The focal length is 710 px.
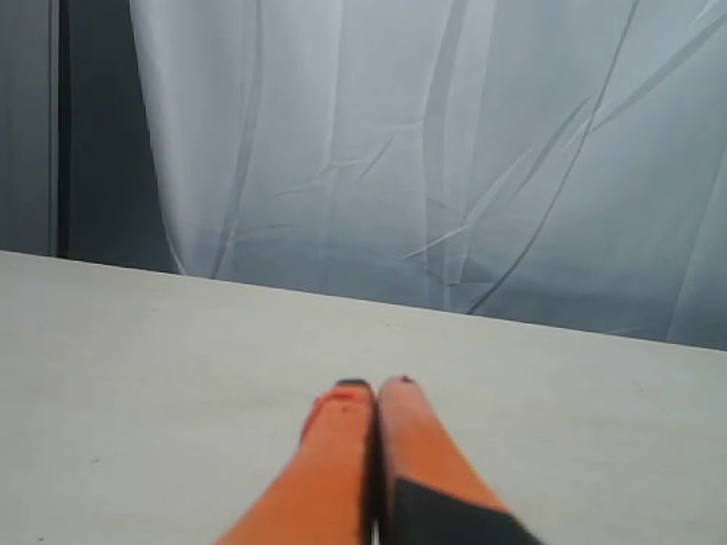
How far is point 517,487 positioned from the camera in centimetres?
48.0

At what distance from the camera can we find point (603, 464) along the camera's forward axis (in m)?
0.521

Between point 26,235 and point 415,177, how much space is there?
0.659 m

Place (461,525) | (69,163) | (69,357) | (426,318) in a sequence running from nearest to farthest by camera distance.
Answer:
(461,525) < (69,357) < (426,318) < (69,163)

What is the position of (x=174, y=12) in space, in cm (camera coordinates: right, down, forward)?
(-18.4, -25.2, 69.0)

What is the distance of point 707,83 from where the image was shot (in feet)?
2.326

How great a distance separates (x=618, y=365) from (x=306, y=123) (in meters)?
0.387

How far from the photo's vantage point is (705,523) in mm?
478

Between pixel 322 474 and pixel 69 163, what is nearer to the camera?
pixel 322 474

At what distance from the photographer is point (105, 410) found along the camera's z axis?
0.485m

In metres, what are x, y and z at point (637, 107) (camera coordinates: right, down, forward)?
(0.277, -0.168, 0.721)

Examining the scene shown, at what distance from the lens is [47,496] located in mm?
406

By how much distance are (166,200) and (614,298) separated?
0.503 m

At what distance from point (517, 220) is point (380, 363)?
0.266 meters

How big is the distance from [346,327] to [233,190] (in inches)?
8.25

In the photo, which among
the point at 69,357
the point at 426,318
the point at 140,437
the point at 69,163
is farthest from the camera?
the point at 69,163

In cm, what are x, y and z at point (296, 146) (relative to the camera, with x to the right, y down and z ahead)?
(-7.0, -13.2, 74.6)

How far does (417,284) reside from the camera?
0.815 m

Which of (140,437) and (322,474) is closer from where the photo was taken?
(322,474)

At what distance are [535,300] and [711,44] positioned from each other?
0.317 m

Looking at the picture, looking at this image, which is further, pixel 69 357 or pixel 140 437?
pixel 69 357

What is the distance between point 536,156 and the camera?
0.745 meters

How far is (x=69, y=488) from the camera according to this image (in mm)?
415
